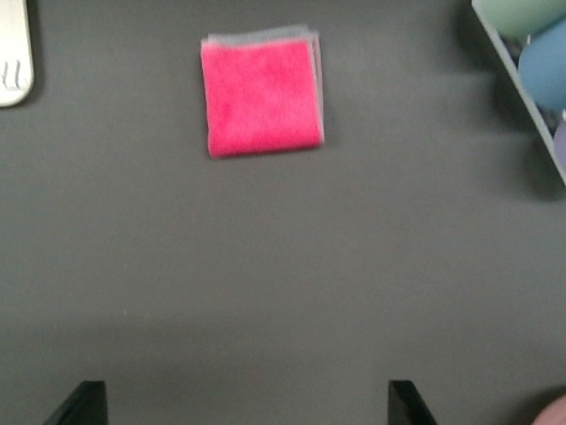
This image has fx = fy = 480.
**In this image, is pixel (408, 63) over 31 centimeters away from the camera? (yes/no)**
Yes.

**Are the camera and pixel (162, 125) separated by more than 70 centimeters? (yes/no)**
No.

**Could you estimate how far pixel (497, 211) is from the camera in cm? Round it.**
51 centimeters.

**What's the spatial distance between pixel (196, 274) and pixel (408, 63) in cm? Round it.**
32 centimeters.

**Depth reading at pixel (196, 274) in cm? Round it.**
53 centimeters.

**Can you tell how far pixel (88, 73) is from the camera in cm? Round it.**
51 centimeters.

